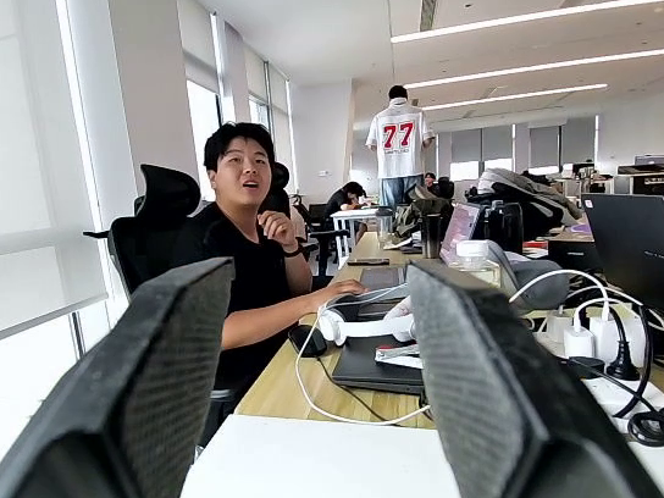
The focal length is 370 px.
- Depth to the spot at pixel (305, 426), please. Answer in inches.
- Approximately 18.8in.
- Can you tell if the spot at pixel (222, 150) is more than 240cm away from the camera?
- No.
